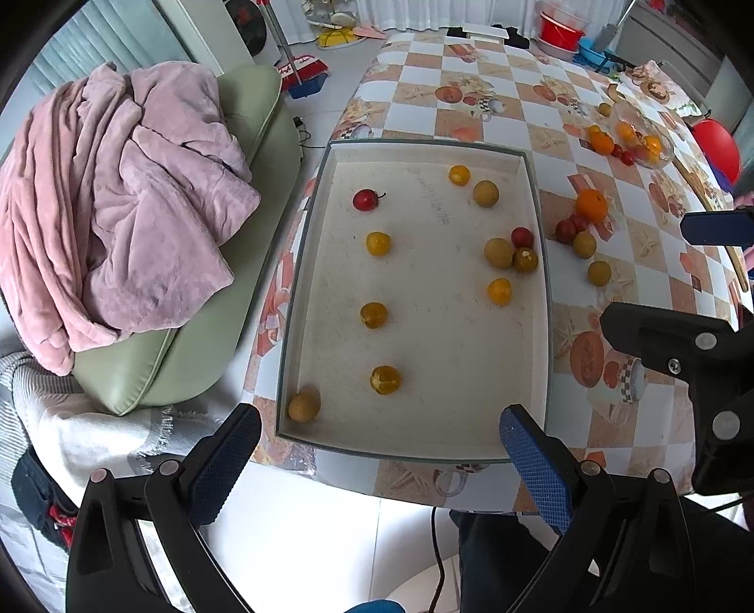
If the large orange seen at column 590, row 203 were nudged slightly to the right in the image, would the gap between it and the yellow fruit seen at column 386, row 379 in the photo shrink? no
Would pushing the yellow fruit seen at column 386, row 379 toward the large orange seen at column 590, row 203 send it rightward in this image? yes
